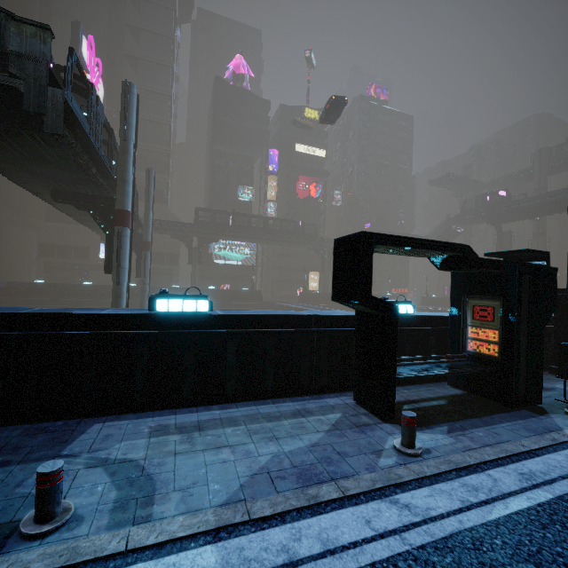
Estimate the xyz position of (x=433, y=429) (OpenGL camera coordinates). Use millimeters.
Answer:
(2927, -2857, -5559)

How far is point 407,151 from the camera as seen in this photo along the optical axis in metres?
75.0

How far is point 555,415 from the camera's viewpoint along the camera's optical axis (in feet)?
21.2

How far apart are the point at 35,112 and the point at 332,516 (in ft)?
39.8

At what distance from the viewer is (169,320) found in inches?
240

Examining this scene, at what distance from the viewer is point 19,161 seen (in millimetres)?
13391

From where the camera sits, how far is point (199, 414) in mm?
5785

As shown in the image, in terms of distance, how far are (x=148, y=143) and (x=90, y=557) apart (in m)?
67.7

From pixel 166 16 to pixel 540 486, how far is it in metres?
84.9

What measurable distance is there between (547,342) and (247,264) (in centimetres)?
5236

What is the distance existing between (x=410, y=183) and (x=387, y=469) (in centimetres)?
8374

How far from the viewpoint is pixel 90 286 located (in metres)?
41.7

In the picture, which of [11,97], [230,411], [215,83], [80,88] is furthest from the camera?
[215,83]

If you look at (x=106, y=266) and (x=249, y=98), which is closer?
(x=106, y=266)

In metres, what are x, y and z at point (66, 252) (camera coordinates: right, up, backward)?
(-40.35, 5.83, -52.59)

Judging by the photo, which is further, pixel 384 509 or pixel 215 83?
pixel 215 83

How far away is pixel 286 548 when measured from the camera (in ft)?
9.50

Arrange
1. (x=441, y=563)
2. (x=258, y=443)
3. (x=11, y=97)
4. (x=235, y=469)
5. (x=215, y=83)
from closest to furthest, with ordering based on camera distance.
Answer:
(x=441, y=563), (x=235, y=469), (x=258, y=443), (x=11, y=97), (x=215, y=83)

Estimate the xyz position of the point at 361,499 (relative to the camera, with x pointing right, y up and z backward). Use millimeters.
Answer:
(1002, -2777, -3664)

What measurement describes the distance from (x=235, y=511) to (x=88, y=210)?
19975 millimetres

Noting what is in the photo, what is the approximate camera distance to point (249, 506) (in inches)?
134

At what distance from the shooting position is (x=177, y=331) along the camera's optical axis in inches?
237
